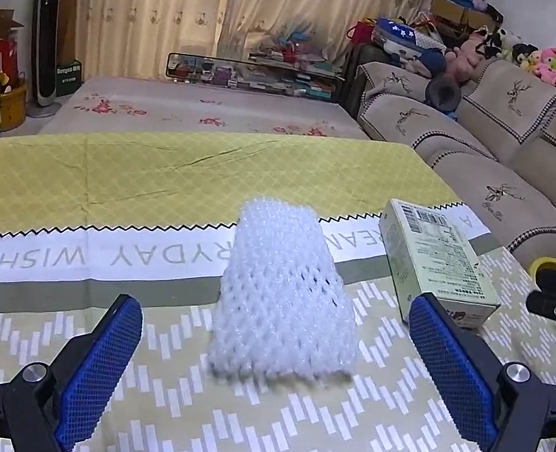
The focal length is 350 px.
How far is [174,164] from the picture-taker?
30.9cm

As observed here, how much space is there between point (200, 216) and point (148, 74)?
2.714m

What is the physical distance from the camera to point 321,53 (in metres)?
2.646

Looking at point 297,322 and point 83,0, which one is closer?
point 297,322

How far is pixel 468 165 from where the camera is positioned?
1334 millimetres

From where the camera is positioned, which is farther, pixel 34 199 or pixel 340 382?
pixel 34 199

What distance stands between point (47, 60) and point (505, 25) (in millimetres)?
3280

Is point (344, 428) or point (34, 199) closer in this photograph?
point (344, 428)

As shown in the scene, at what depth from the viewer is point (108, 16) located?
6.976 ft

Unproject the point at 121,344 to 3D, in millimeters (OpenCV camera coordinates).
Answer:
(-47, 36, 94)

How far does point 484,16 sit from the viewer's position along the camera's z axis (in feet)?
6.307

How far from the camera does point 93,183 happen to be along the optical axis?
268 millimetres

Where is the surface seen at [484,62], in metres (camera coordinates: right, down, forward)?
(1.447, -1.114, 1.932)

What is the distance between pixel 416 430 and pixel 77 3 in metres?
3.063

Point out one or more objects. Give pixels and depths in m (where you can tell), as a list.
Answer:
- yellow patterned tablecloth [159,428]: 0.147 m
- beige sofa [530,148]: 1.511 m
- white foam net sleeve [283,292]
- pale green carton [436,266]: 0.251 m

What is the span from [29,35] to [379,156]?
7.984 ft

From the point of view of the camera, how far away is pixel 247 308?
0.665 feet

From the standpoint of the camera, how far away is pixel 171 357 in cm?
18.1
